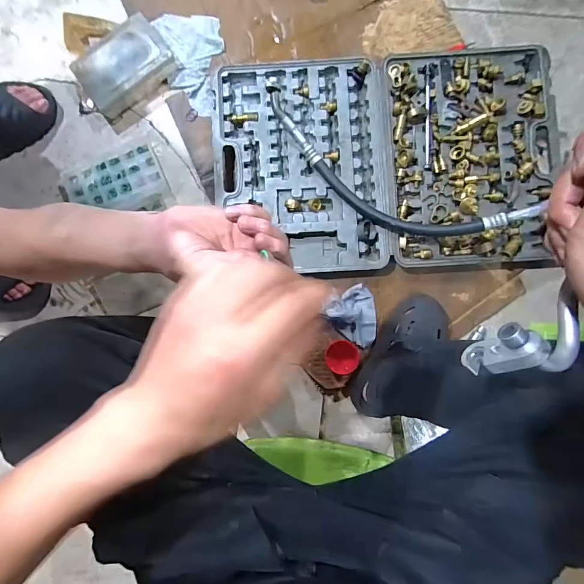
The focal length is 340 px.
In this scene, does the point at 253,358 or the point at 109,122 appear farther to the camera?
the point at 109,122

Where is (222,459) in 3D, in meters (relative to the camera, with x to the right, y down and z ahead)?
(-0.071, 0.171, 0.345)

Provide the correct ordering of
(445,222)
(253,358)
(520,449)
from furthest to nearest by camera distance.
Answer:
(445,222)
(520,449)
(253,358)

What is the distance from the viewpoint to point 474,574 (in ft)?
1.034

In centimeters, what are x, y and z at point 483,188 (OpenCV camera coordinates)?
(39.7, -21.5, 70.2)

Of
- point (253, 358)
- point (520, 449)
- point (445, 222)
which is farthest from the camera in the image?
point (445, 222)

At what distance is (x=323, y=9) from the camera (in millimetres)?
767

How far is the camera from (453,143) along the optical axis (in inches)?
27.89

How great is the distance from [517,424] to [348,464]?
10.67 inches

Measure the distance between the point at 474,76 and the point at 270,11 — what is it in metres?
0.476

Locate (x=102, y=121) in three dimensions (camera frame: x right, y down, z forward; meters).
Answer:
(-0.424, -0.381, 0.757)

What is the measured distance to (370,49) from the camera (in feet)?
2.548

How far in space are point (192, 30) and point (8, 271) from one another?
2.244 feet

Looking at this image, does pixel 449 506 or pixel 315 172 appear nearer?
pixel 449 506

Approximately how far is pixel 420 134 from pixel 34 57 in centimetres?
88.6

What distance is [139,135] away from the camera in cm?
75.5

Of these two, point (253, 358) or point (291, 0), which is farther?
point (291, 0)

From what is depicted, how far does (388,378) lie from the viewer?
587 mm

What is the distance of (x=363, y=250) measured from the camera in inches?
27.61

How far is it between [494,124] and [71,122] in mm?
908

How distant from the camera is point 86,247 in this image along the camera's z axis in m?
0.342

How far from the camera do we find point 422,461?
1.181 feet

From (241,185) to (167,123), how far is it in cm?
23.9
